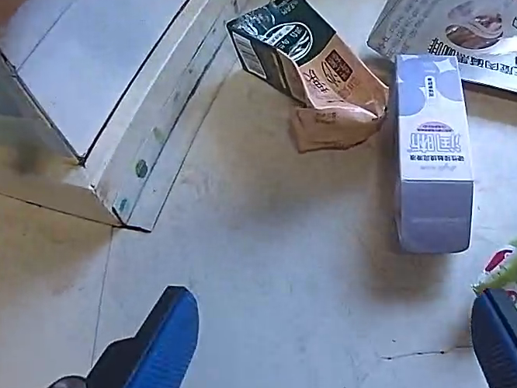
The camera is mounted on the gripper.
Q1. Is the measured width of the purple-white carton at x=432, y=151 above 5 cm? Write 1 for yes and 0 for no.
A1. 0

Q2. Would moving the purple-white carton at x=432, y=151 left or right bring it to the horizontal centre of the image?
A2. left

